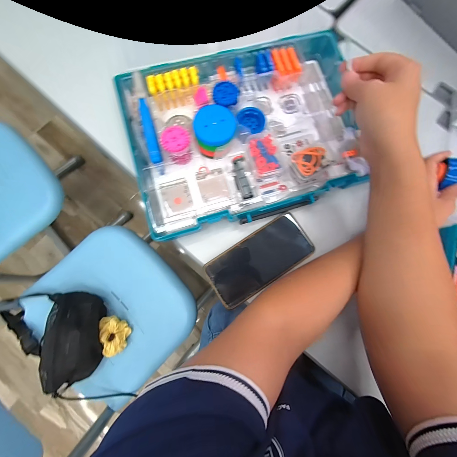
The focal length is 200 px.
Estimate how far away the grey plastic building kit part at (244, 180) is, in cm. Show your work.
Edges: (236, 157), (247, 199)
True size ~ 6.3 cm
Apparent size = sqrt((247 - 236)**2 + (199 - 157)**2) = 43 px
Depth = focal length * true size / apparent size = 200 * 6.3 / 43 = 29.3 cm
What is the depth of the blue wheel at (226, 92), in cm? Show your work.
Edges: (212, 93), (239, 93)
True size ~ 4.0 cm
Apparent size = 239 - 212 = 27 px
Depth = focal length * true size / apparent size = 200 * 4.0 / 27 = 29.6 cm
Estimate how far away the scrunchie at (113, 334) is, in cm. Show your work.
Edges: (112, 315), (112, 357)
True size ~ 10.6 cm
Apparent size = 357 - 315 = 42 px
Depth = focal length * true size / apparent size = 200 * 10.6 / 42 = 50.5 cm
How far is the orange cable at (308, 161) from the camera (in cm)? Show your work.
Edges: (291, 156), (324, 156)
True size ~ 4.9 cm
Apparent size = 324 - 291 = 33 px
Depth = focal length * true size / apparent size = 200 * 4.9 / 33 = 29.7 cm
